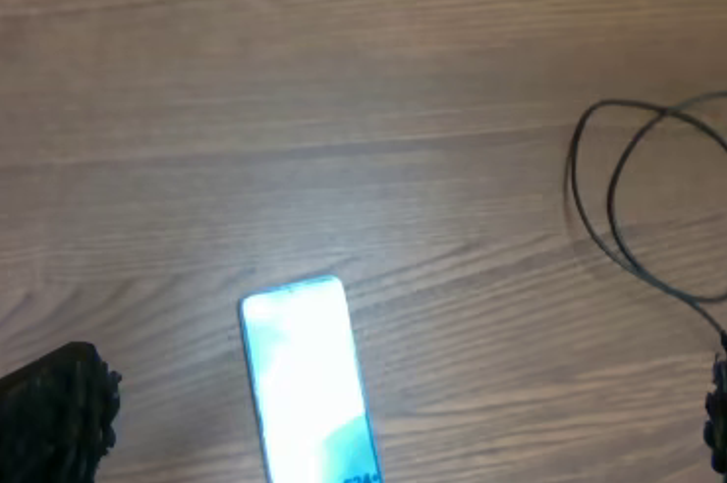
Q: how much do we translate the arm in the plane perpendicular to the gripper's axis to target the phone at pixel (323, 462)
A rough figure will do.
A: 7 cm to the left, 32 cm down
